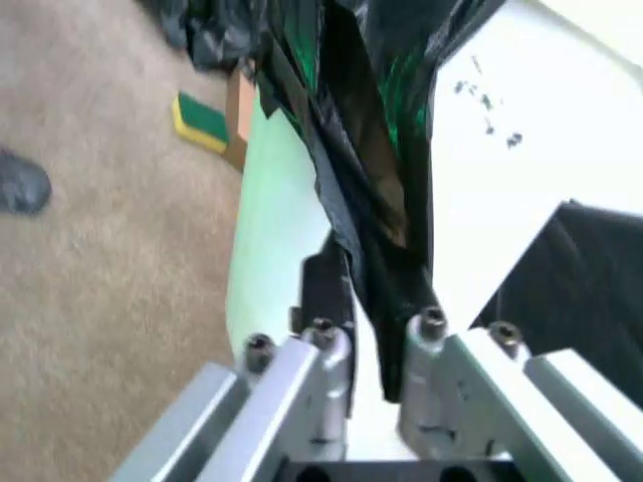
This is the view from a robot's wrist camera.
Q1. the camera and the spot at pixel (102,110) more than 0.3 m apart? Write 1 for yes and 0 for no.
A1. 1

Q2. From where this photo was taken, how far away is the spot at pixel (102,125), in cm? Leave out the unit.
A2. 52.0

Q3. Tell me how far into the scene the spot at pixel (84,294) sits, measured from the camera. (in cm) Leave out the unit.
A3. 40.4

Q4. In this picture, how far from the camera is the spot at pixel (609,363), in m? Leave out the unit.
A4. 0.320

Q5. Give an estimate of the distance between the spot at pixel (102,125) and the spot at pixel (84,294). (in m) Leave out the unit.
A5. 0.229

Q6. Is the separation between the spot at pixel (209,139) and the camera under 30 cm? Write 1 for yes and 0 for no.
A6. 0

